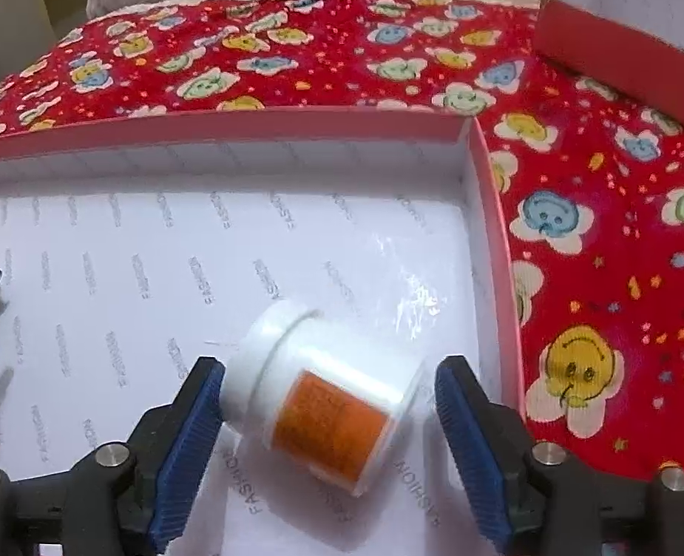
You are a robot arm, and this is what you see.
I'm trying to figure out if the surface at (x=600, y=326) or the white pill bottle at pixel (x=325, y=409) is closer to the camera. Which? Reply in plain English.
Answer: In this photo, of the surface at (x=600, y=326) and the white pill bottle at pixel (x=325, y=409), the one closer to the camera is the white pill bottle at pixel (x=325, y=409).
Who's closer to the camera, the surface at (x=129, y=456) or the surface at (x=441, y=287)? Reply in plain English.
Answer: From the camera's viewpoint, the closer of the surface at (x=129, y=456) and the surface at (x=441, y=287) is the surface at (x=129, y=456).
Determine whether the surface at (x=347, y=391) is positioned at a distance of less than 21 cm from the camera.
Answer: Yes.
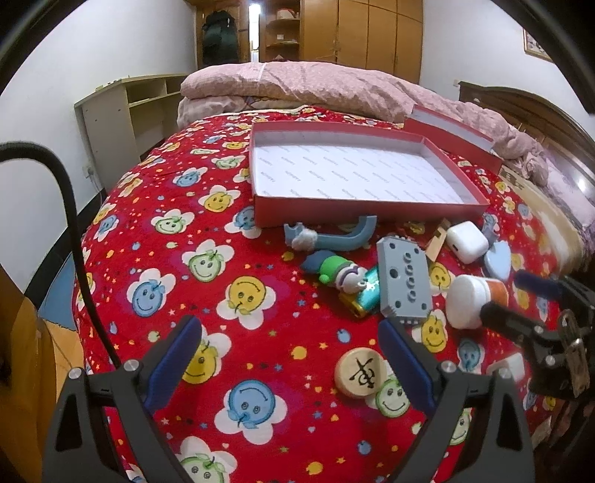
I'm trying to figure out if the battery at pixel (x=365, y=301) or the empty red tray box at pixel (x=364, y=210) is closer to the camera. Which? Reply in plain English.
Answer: In this photo, of the battery at pixel (x=365, y=301) and the empty red tray box at pixel (x=364, y=210), the one closer to the camera is the battery.
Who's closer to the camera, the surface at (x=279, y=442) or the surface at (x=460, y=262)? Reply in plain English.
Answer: From the camera's viewpoint, the closer of the surface at (x=279, y=442) and the surface at (x=460, y=262) is the surface at (x=279, y=442).
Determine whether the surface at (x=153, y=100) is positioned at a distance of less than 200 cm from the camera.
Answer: Yes.
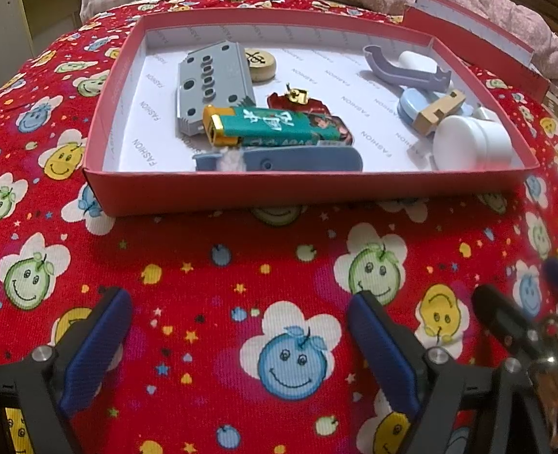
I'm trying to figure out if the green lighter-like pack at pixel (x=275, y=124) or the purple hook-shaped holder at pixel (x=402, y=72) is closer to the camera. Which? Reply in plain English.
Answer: In this photo, of the green lighter-like pack at pixel (x=275, y=124) and the purple hook-shaped holder at pixel (x=402, y=72), the one closer to the camera is the green lighter-like pack.
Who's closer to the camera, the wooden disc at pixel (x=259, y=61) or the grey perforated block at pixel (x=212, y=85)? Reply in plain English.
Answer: From the camera's viewpoint, the closer of the wooden disc at pixel (x=259, y=61) and the grey perforated block at pixel (x=212, y=85) is the grey perforated block.
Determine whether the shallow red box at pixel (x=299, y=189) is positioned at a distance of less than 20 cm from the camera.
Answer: Yes.
